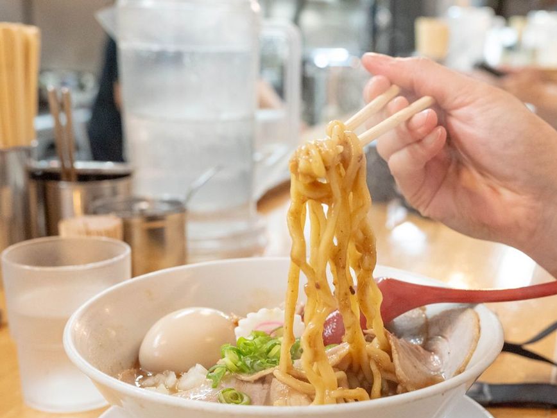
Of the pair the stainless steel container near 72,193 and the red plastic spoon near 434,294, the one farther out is the stainless steel container.
